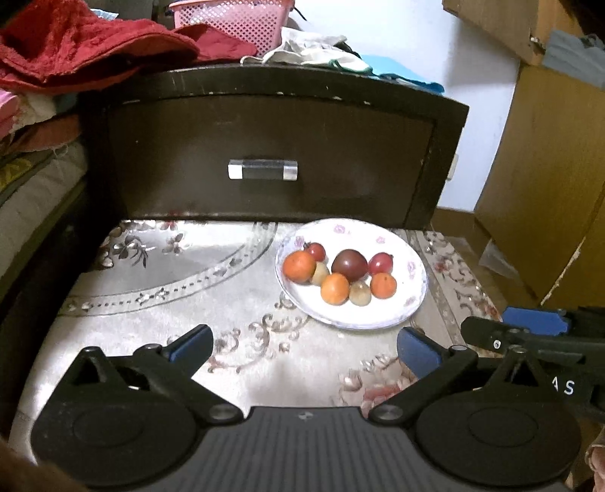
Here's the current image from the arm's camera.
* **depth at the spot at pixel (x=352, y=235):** 38.8 centimetres
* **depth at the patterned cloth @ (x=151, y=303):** 29.2 centimetres
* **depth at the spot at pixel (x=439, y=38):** 51.1 centimetres
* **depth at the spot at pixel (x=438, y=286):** 35.3 centimetres
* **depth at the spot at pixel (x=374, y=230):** 38.2 centimetres
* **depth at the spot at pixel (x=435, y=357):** 9.9 centimetres
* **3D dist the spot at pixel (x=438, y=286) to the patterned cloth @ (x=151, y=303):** 36.7 centimetres
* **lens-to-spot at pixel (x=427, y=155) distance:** 35.5 centimetres
